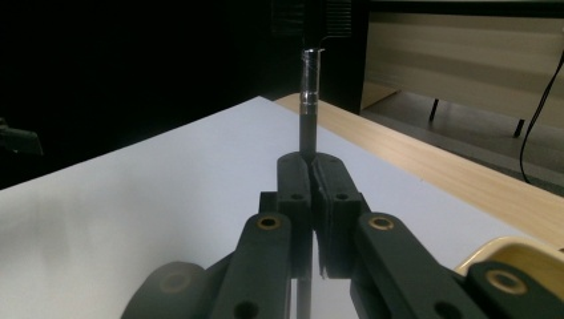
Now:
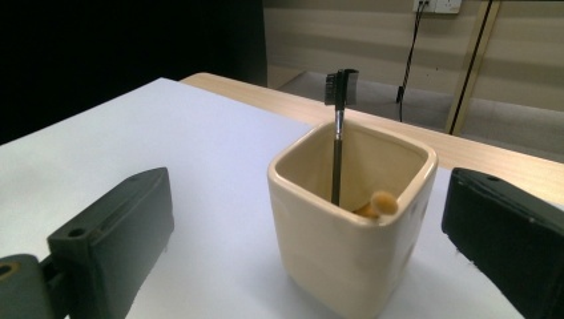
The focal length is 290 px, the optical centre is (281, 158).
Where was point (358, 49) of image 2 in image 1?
[474, 73]
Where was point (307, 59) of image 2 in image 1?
[409, 78]
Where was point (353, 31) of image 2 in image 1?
[471, 52]
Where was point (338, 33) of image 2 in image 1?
[451, 54]
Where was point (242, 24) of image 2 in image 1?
[344, 40]
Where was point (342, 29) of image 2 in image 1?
[457, 49]
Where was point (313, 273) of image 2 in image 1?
out of view
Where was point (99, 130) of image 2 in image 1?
[195, 149]
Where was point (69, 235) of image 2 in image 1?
on the gripper
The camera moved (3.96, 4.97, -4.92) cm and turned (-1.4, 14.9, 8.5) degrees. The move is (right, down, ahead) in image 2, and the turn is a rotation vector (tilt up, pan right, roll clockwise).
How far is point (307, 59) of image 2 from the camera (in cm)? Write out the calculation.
Match in image 1: (409, 78)
Lens distortion: small
Without the rotation = (409, 78) rotated by (1.4, -14.9, -8.5) degrees = (315, 65)
Shift in x = 315 - 307 = 8 px, too small to triangulate
Depth by eye ≈ 163.6 cm
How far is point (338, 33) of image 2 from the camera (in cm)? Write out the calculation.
Match in image 1: (451, 54)
Lens distortion: small
Without the rotation = (451, 54) rotated by (1.4, -14.9, -8.5) degrees = (347, 40)
Shift in x = 347 - 338 = 9 px, too small to triangulate
Depth by eye ≈ 144.8 cm
